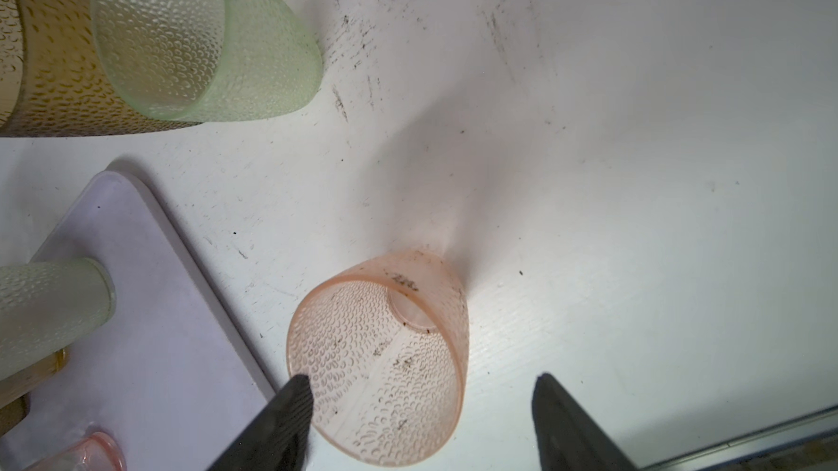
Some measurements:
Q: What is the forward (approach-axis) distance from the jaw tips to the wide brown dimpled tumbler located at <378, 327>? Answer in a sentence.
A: The fingertips would draw level with the wide brown dimpled tumbler located at <378, 327> after a forward move of 74 millimeters.
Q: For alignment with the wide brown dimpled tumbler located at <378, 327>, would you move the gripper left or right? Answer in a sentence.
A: Relative to my fingers, the wide brown dimpled tumbler located at <378, 327> is on my left.
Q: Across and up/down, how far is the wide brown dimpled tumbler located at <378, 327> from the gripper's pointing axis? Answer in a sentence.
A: To center the wide brown dimpled tumbler located at <378, 327> on the tool axis, the gripper moves 24 millimeters to the left and 54 millimeters down.
